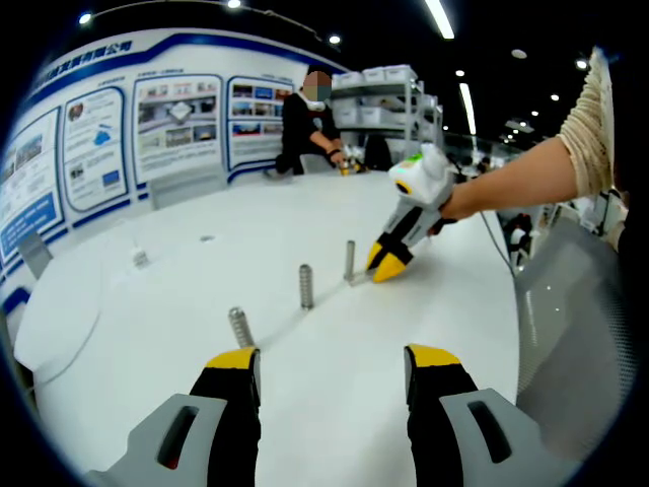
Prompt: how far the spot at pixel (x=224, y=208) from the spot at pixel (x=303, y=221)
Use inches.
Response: Roughly 13.3 inches.

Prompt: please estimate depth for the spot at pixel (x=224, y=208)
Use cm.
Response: Roughly 67.7 centimeters.

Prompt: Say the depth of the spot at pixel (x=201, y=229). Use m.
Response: Roughly 0.496 meters.

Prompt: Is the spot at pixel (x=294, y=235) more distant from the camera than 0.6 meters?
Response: No.

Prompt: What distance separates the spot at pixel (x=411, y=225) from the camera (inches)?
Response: Roughly 12.3 inches.

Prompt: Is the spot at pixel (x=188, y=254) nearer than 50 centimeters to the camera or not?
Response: Yes.

